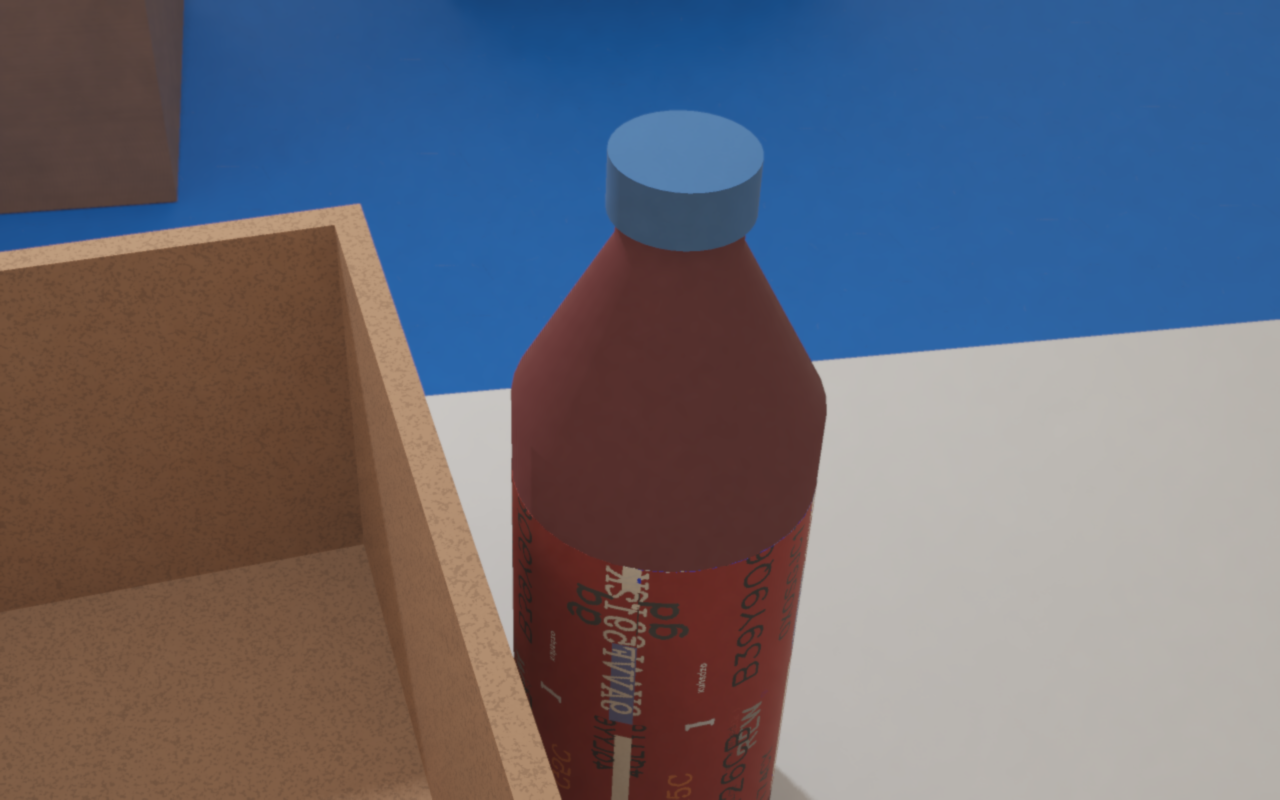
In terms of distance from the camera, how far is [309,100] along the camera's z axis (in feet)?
6.428

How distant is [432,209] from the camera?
5.888 ft

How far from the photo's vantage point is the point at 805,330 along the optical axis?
1657 millimetres

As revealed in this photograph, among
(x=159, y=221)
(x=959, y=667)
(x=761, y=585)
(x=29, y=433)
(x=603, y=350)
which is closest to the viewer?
(x=603, y=350)

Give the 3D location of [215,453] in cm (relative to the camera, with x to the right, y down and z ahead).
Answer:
(-11.9, 1.5, 47.1)

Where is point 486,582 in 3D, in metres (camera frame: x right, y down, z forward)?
(-0.031, 0.037, 0.340)

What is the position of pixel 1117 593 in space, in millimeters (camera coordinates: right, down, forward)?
(146, 59, 511)

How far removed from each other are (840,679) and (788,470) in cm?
15.7

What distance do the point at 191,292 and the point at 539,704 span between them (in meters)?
0.143

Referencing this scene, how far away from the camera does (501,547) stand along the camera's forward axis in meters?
0.516

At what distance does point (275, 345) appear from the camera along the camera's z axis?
45.4cm

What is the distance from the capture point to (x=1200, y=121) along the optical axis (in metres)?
2.007

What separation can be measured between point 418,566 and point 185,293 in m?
0.108

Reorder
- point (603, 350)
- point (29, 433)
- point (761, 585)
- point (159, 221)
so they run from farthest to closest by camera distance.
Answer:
point (159, 221) → point (29, 433) → point (761, 585) → point (603, 350)

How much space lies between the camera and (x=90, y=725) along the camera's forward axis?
1.487 ft

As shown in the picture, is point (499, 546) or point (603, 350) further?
point (499, 546)

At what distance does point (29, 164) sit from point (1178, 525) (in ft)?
4.779

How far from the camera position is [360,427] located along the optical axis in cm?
45.9

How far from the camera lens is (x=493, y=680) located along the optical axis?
1.050 ft

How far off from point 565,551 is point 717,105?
5.528 feet

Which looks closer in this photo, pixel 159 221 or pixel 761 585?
pixel 761 585

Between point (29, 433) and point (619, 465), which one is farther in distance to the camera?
point (29, 433)

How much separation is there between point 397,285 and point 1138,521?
1229 millimetres
